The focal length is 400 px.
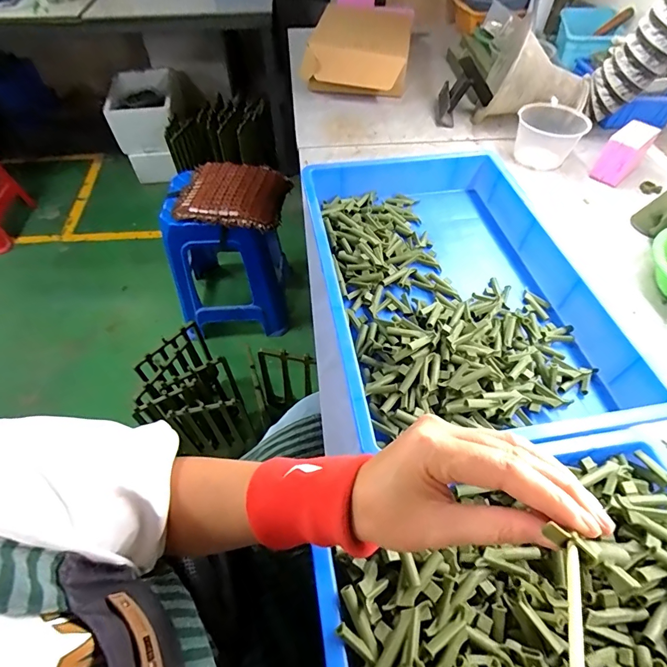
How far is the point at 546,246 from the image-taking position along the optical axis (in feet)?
2.070

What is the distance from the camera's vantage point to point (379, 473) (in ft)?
0.795

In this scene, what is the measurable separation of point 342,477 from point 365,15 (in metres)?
1.221

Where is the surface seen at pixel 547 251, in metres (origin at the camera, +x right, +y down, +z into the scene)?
(0.340, -0.130, 0.631)

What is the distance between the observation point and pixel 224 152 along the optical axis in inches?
72.14

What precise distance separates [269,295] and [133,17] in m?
1.274

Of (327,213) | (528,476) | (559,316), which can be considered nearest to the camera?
(528,476)

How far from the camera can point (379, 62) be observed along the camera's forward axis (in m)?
1.015

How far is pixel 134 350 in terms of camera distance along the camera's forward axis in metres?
1.832

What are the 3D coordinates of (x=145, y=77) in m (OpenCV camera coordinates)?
(-0.875, -1.194, 1.856)

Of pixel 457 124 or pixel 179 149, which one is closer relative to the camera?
pixel 457 124

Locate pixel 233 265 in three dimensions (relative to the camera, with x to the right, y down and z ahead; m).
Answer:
(-0.426, -0.290, 1.693)

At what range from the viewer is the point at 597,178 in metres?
0.852

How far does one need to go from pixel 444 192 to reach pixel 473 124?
0.306m

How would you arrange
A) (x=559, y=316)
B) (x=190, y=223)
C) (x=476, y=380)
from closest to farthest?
1. (x=476, y=380)
2. (x=559, y=316)
3. (x=190, y=223)

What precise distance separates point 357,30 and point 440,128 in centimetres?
36.4

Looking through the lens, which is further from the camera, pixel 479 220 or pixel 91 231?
pixel 91 231

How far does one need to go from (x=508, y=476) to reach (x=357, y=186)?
2.200 feet

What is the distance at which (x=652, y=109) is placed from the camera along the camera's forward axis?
3.169 feet

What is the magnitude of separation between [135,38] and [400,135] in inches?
57.07

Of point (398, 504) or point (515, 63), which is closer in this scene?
point (398, 504)

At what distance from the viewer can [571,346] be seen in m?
0.586

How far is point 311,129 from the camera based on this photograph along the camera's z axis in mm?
968
